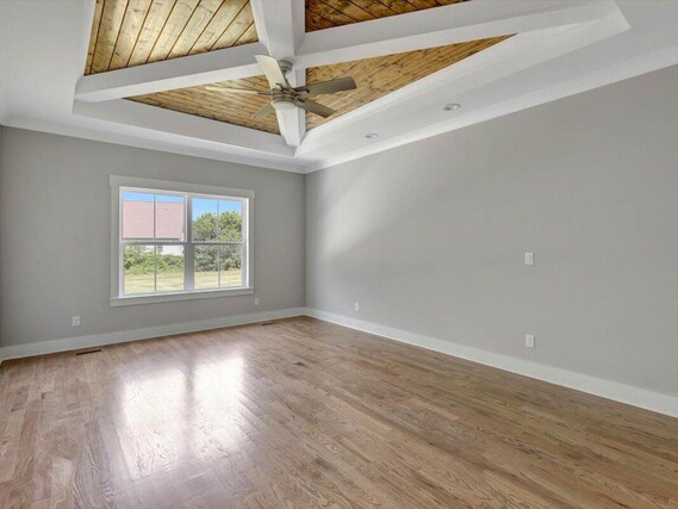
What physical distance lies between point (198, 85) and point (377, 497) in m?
3.64

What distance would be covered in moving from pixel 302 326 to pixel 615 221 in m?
4.15

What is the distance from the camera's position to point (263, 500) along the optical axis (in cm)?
173

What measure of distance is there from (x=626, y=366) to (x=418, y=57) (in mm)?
3136

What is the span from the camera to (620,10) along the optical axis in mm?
2149

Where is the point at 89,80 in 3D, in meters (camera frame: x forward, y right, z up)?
(3.36, -2.40, 1.68)

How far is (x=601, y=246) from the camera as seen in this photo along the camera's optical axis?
9.71 feet

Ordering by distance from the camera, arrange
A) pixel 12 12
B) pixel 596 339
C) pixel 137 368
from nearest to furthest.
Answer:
pixel 12 12
pixel 596 339
pixel 137 368

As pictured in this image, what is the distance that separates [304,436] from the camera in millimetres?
2304

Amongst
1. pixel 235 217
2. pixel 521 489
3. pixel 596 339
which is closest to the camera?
pixel 521 489

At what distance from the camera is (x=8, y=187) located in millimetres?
3832

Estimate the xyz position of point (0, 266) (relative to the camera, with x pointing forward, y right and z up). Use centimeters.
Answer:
(377, -366, -13)

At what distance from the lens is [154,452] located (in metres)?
2.13

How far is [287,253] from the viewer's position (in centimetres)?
622

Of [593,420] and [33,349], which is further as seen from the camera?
[33,349]

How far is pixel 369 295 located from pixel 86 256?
374cm

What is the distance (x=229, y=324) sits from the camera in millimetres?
5486

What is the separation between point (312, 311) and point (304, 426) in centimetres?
385

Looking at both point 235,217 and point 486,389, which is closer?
point 486,389

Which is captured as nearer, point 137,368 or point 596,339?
point 596,339

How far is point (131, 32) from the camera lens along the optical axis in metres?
2.69

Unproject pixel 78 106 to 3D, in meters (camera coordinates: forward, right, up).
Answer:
(3.76, -2.81, 1.59)

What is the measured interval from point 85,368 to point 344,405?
2.76m
